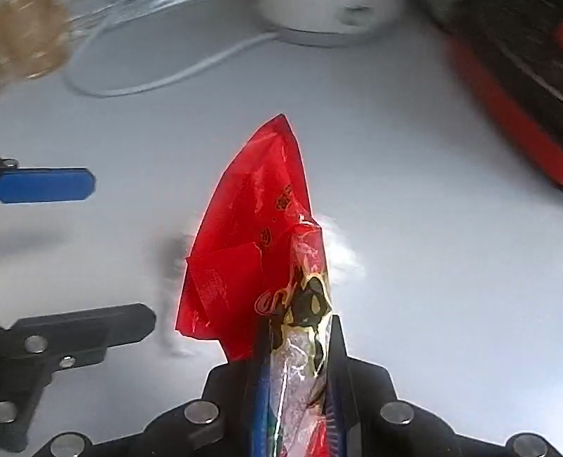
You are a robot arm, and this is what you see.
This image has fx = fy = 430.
Prompt: What distance separates the crinkled red foil wrapper at (255,236) from point (132,394)?
Response: approximately 5.8 inches

Prompt: Length of the straight line joining point (454,184) and point (520,271)?
Response: approximately 2.8 inches

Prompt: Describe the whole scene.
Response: A black gripper with metal screws holds a crinkled, mostly red wrapper with gold and dark markings above a pale, smooth surface. Another dark jaw-like part and a blue-tipped part reach in from the left. Blurry objects sit in the background, including a white one with a cable and a black and red one.

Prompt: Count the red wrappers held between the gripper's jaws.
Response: One

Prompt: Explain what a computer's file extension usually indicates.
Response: A file extension usually indicates the file's format, which helps the computer choose a program to open it.

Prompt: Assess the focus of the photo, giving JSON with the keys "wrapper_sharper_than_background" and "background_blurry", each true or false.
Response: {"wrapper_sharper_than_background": true, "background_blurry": true}

